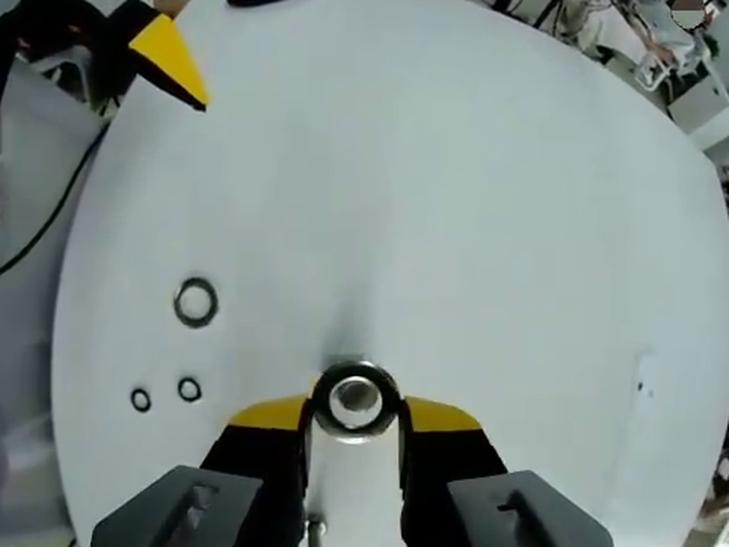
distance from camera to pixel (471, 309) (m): 0.225
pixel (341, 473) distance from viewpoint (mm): 192
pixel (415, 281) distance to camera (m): 0.222
